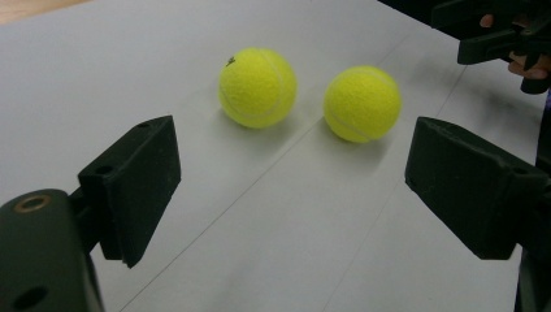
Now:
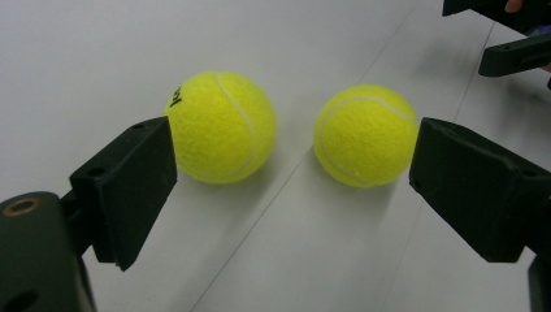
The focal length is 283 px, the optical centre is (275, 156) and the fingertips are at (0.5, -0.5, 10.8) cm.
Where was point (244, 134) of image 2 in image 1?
[276, 84]
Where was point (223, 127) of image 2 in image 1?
[262, 76]
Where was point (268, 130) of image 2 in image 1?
[291, 86]
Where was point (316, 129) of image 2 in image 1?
[325, 96]
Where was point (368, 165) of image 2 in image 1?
[361, 116]
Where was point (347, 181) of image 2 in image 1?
[347, 135]
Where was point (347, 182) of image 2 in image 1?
[348, 137]
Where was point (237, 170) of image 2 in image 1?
[268, 111]
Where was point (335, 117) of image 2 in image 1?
[339, 84]
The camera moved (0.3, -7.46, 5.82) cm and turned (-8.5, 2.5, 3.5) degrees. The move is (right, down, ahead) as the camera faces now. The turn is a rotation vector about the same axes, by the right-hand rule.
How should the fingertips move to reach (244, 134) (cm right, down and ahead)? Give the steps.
In image 1: (276, 84)
Lens distortion: small
With the camera's turn undone = (276, 84) rotated by (8.5, -2.5, -3.5) degrees = (257, 38)
Shift in y = 38 - 134 = -96 px
Pixels from centre = 38 - 156 = -118 px
Depth = (focal length * move down - pixels from centre * move ahead) / shift = (283 * (-7.46) - (-118) * 5.82) / (-96) = (-2111.18 - (-686.76)) / (-96) = -1424.42 / (-96) = 14.8 cm
Right of the camera = (x - centre x) * depth / focal length = (244 - 275) * 14.8 / 283 = -1.6 cm
Down from the camera = (y - centre y) * depth / focal length = (134 - 156) * 14.8 / 283 = -1.2 cm
From the fingertips = (right, down, depth) - fingertips = (-1.6, -1.2, 14.8) - (0.5, -0.5, 10.8) = (-2.1, -0.7, 4.0) cm
If I closed now, would that point be between the fingertips? no
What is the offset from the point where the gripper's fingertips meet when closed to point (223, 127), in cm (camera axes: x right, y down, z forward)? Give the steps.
In image 1: (262, 76)
Lens distortion: small
With the camera's turn undone = (262, 76) rotated by (8.5, -2.5, -3.5) degrees = (242, 29)
Shift in y = 29 - 127 = -98 px
Pixels from centre = 29 - 156 = -127 px
Depth = (focal length * move down - pixels from centre * move ahead) / shift = (283 * (-7.46) - (-127) * 5.82) / (-98) = (-2111.18 - (-739.14)) / (-98) = -1372.04 / (-98) = 14.0 cm
Right of the camera = (x - centre x) * depth / focal length = (223 - 275) * 14.0 / 283 = -2.6 cm
Down from the camera = (y - centre y) * depth / focal length = (127 - 156) * 14.0 / 283 = -1.4 cm
From the fingertips = (right, down, depth) - fingertips = (-2.6, -1.4, 14.0) - (0.5, -0.5, 10.8) = (-3.1, -0.9, 3.2) cm
If I closed now, would that point be between the fingertips? no
